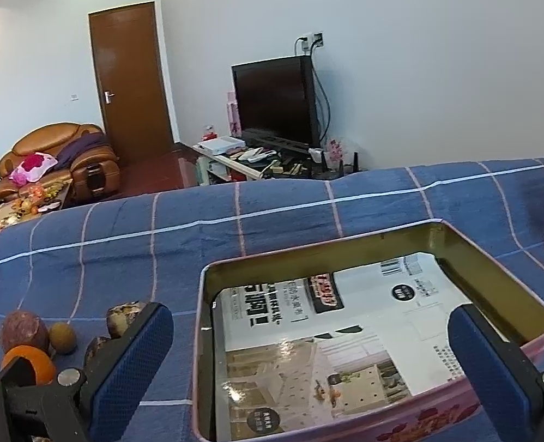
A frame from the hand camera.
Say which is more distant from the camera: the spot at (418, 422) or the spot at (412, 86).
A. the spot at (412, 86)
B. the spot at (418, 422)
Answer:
A.
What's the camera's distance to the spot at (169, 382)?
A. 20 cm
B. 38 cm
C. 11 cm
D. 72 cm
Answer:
A.
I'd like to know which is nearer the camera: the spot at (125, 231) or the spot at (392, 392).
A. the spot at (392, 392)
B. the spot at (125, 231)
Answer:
A.
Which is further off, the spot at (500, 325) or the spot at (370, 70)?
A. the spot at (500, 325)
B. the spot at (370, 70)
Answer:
B.
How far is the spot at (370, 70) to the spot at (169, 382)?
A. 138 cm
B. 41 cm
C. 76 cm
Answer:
A.
